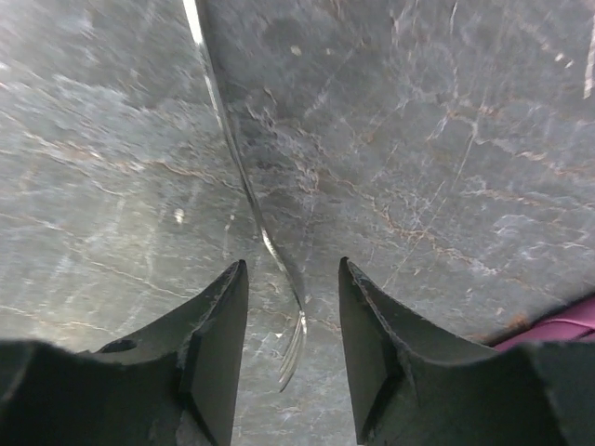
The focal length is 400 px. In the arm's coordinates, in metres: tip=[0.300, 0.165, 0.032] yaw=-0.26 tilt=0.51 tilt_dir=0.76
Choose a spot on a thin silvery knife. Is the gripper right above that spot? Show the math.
Thin silvery knife: pixel (196, 18)
Spot straight below the gripper: (276, 238)
Error right in the picture ≈ -0.024 m
Error up in the picture ≈ 0.084 m
Picture right, in the arm's axes = (cos(yaw), sin(yaw)) = (cos(-0.26), sin(-0.26)) = (0.966, -0.257)
Picture up, in the arm's axes = (-sin(yaw), cos(yaw)) = (0.257, 0.966)
Move = error right · picture right + error up · picture up = -0.024 · (0.966, -0.257) + 0.084 · (0.257, 0.966) = (-0.002, 0.087) m
Target = tip + move = (0.300, 0.165) + (-0.002, 0.087) = (0.298, 0.252) m
Length of the move = √((-0.002)² + 0.087²) = 0.087 m
Lined up (within 0.02 m)? 0.087 ≥ 0.02, so no
